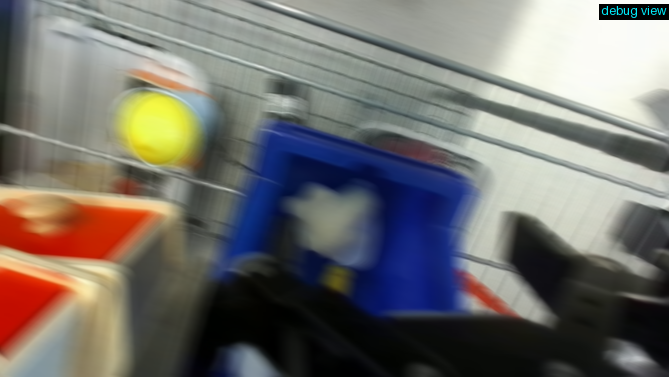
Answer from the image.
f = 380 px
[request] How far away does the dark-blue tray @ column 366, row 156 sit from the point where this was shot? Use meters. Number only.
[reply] 0.249
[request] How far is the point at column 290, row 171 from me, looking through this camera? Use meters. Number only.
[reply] 0.292
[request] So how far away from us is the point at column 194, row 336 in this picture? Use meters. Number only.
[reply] 0.091
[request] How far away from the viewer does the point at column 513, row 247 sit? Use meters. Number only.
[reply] 0.156
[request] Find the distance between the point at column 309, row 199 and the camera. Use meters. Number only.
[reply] 0.299
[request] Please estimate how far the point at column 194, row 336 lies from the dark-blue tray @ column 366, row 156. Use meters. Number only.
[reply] 0.176
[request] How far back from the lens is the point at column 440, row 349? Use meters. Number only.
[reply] 0.083
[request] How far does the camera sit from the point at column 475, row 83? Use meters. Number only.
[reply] 1.019
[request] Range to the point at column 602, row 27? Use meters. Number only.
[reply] 0.984
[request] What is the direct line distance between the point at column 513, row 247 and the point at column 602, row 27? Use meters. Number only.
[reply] 1.120
